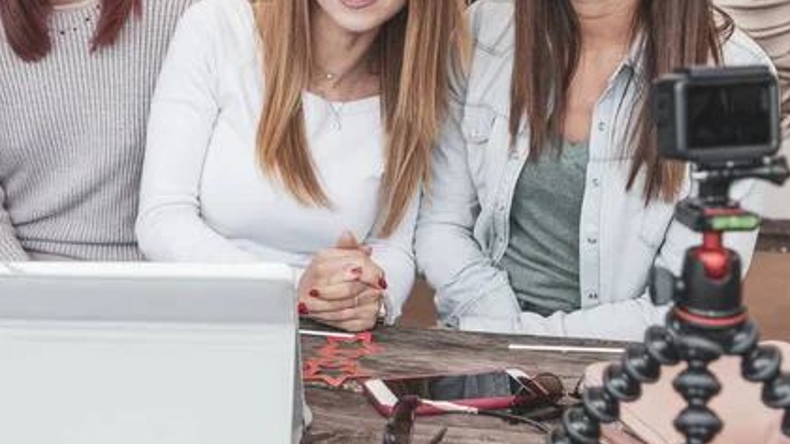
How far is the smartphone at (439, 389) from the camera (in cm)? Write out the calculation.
Edges: (366, 395), (535, 384)
True size across the view ≈ 17.6 cm
Apparent size = √((535 − 366)² + (395 − 384)²) = 169 px
Focal length ≈ 1090 px
Distance = focal length × true size ÷ apparent size = 1090 × 17.6 ÷ 169 = 113.5 cm
